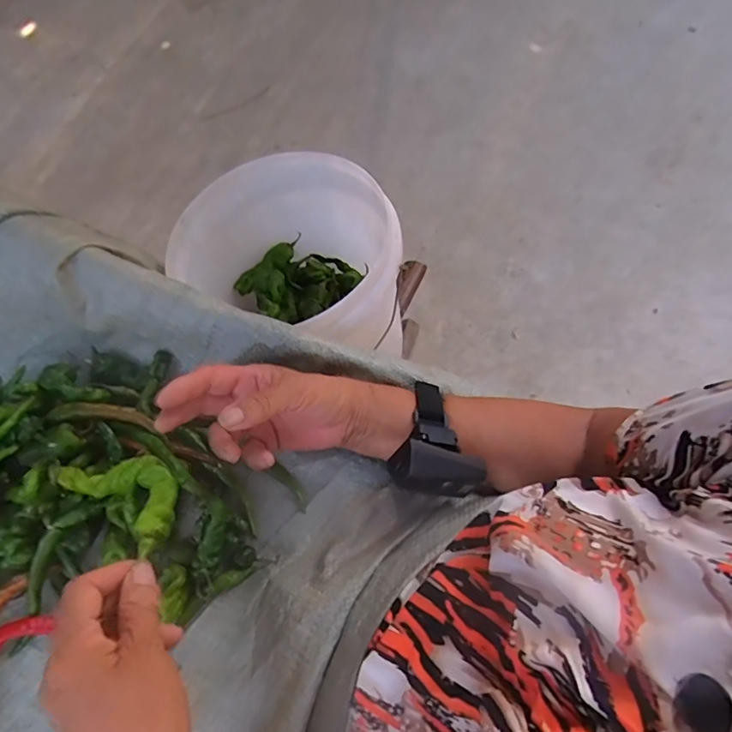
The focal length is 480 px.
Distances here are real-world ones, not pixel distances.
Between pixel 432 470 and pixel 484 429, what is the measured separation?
0.233 ft

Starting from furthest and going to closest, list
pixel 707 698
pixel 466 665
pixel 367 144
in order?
pixel 367 144 > pixel 466 665 > pixel 707 698

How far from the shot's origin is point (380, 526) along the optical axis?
1.300ft

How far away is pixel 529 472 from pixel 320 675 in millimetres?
213

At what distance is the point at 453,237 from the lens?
43.84 inches

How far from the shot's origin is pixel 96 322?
17.01 inches

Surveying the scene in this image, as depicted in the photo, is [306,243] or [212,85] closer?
[306,243]

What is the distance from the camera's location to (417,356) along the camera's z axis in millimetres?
976

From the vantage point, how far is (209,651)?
1.223 feet

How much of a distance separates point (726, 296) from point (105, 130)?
1.583 meters

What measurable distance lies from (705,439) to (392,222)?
0.365 m

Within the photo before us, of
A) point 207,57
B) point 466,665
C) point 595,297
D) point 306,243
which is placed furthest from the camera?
point 207,57

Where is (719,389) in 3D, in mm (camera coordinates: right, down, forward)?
(220, 15, 300)

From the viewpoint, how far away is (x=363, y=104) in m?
1.252

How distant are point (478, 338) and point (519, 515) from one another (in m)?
0.748

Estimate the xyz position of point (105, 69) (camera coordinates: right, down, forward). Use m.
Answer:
(-0.781, -0.890, 1.446)

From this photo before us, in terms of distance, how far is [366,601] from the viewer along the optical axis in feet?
1.104

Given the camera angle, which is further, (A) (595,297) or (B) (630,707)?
(A) (595,297)

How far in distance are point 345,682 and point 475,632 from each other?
0.096 m

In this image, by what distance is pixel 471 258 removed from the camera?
1.086m

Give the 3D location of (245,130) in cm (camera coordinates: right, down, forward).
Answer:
(-32.3, -63.0, 128.9)

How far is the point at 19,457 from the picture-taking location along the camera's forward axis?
0.388 meters

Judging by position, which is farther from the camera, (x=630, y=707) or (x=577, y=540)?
(x=577, y=540)
